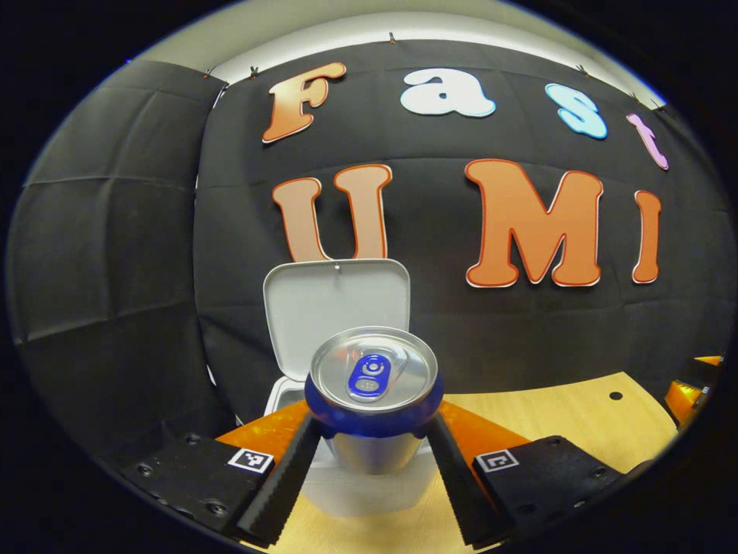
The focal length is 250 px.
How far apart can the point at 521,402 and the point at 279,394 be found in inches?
26.74

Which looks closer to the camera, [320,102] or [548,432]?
[548,432]

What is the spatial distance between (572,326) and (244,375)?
3.368 feet

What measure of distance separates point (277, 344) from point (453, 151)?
58.4cm

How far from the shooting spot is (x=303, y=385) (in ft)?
1.167

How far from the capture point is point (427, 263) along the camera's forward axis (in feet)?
1.852

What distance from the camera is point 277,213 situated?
25.98 inches

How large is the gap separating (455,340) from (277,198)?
26.14 inches

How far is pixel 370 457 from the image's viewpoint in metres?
0.090

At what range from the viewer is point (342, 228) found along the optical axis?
0.610 m

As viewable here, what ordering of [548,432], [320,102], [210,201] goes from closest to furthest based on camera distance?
[548,432] → [320,102] → [210,201]

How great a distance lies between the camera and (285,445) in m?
0.073

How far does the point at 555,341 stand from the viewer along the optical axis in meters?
0.505

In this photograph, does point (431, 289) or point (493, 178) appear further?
point (431, 289)

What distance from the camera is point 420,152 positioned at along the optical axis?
20.22 inches

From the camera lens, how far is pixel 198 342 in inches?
25.50

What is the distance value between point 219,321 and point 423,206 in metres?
0.716

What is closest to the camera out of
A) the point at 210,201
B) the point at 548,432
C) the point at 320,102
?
the point at 548,432

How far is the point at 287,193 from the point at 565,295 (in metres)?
0.799

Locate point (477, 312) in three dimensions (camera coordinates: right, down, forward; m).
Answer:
(0.267, 0.099, 0.556)

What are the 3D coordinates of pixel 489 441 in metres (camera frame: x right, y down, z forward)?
(0.049, 0.076, 0.070)

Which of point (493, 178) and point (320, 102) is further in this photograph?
point (320, 102)

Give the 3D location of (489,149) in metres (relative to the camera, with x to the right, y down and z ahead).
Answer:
(0.285, -0.346, 0.462)
